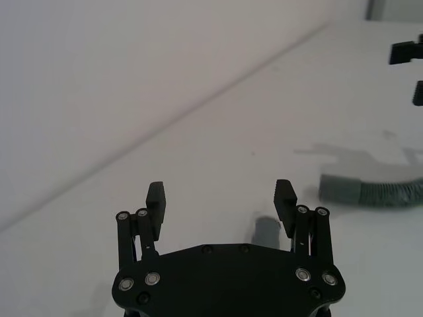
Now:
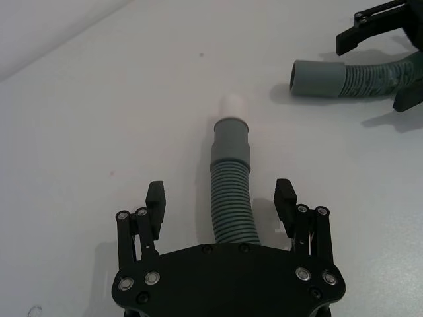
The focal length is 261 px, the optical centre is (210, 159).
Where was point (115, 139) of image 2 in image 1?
[194, 231]
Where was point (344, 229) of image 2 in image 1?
out of view
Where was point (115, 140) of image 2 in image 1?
[194, 232]
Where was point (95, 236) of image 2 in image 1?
hidden
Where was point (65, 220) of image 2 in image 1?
hidden
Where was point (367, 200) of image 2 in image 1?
out of view
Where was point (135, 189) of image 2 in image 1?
hidden
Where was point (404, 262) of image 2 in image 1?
out of view
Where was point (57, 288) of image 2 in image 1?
out of view
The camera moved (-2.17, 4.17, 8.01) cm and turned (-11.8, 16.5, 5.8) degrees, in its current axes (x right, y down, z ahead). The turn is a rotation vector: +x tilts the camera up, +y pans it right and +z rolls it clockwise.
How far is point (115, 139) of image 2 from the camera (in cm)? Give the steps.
In image 1: (194, 231)
Lens distortion: small
Corrected for the turn = (194, 231) rotated by (11.8, -16.5, -5.8) degrees = (122, 183)
Disparity in y = 183 - 139 = 44 px
Pixels from centre = 183 - 159 = 24 px
Depth = (focal length · move down - pixels from centre · move ahead) / disparity = (261 · 4.17 - 24 · 8.01) / 44 = (1088.37 - 192.24) / 44 = 896.13 / 44 = 20.4 cm
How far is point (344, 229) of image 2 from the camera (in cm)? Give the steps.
In image 1: out of view, so can't triangulate
Estimated depth ≈ 16.6 cm
